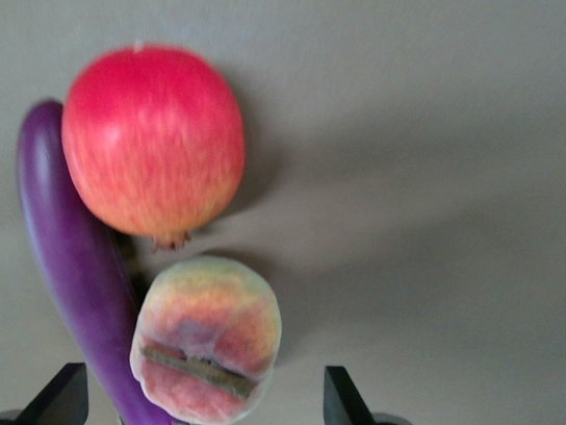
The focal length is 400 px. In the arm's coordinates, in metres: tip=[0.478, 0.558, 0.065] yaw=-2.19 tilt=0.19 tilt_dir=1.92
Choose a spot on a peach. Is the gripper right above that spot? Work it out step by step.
Peach: at (206, 339)
Where the gripper would land: (212, 361)
Offset right in the picture ~ -0.003 m
Offset up in the picture ~ 0.010 m
Picture right, in the arm's axes = (cos(yaw), sin(yaw)) = (cos(-2.19), sin(-2.19)) = (-0.580, -0.814)
Picture up, in the arm's axes = (-sin(yaw), cos(yaw)) = (0.814, -0.580)
Move = offset right * picture right + offset up * picture up = -0.003 * (-0.580, -0.814) + 0.010 * (0.814, -0.580) = (0.010, -0.003) m
Target = tip + move = (0.478, 0.558) + (0.010, -0.003) = (0.488, 0.555) m
Length of the move = sqrt(0.010**2 + (-0.003)**2) = 0.010 m
Lined up (within 0.02 m)? 0.010 < 0.02, so yes
